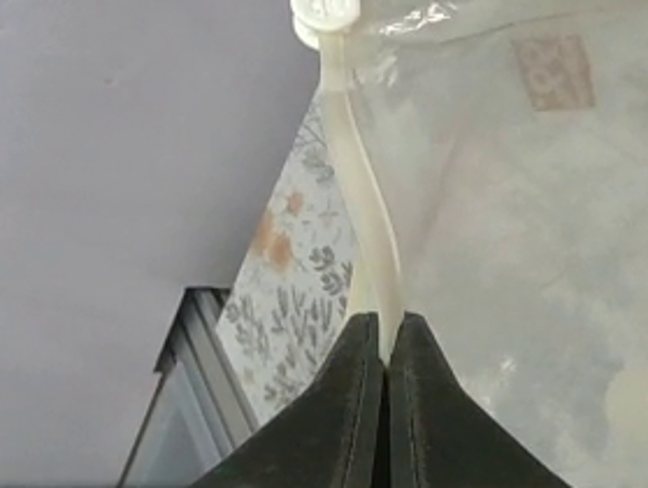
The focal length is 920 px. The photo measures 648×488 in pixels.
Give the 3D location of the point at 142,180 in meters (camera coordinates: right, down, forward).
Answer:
(-0.135, -0.049, 0.701)

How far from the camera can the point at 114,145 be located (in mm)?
674

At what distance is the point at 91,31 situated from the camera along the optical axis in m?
0.616

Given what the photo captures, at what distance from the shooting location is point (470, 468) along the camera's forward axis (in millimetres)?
84

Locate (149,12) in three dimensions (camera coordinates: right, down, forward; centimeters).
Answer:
(-11.6, -15.6, 62.1)

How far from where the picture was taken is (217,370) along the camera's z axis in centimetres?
74.2

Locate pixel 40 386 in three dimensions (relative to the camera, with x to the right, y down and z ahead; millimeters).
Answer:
(-236, 119, 789)

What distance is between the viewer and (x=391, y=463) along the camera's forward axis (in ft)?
0.293

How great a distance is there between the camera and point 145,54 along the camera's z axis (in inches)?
25.14

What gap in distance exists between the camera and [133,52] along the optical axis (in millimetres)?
635

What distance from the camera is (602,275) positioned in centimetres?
35.5

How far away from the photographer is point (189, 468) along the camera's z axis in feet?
2.517

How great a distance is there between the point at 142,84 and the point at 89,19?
0.199 feet

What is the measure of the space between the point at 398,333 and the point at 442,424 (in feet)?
0.117
